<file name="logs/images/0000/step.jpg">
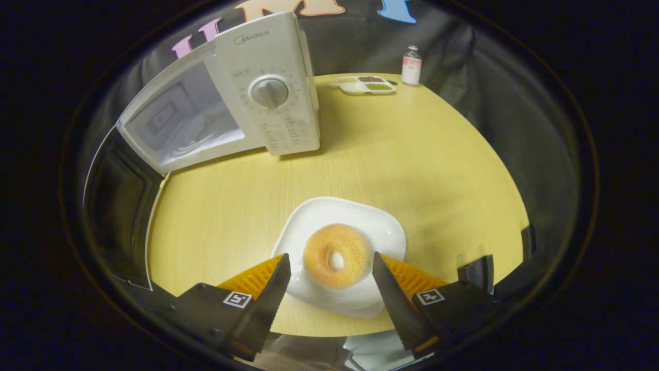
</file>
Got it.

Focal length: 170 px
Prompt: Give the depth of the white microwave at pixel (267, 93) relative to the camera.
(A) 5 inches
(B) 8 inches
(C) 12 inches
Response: A

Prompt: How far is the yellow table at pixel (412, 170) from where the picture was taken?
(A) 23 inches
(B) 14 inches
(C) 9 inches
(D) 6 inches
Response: C

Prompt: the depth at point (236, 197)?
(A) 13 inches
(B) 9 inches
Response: B

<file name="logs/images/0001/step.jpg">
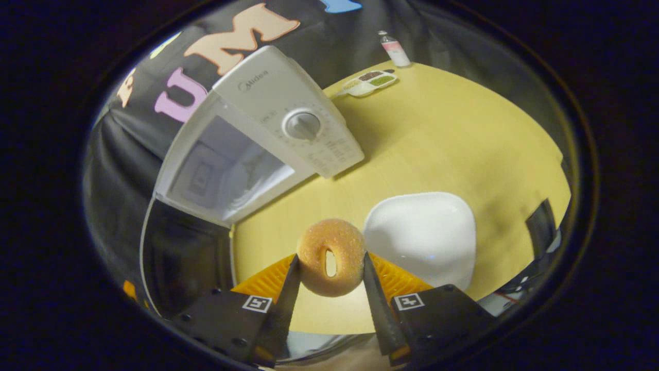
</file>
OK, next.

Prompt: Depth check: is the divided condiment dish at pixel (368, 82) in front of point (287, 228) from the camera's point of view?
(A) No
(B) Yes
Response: A

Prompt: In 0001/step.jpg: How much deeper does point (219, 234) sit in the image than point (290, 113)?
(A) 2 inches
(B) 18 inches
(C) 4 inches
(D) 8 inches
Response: D

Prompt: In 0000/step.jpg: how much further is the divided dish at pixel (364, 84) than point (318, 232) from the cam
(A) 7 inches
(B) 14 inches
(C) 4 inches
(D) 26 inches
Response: A

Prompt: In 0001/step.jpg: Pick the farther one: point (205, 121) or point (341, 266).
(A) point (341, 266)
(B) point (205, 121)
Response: B

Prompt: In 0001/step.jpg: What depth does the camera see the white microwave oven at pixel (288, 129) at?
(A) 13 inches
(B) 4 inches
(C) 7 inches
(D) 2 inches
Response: C

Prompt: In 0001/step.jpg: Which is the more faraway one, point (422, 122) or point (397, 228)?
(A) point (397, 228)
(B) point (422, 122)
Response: B

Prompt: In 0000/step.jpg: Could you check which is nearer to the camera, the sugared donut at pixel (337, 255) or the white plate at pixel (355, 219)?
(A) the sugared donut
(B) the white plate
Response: A

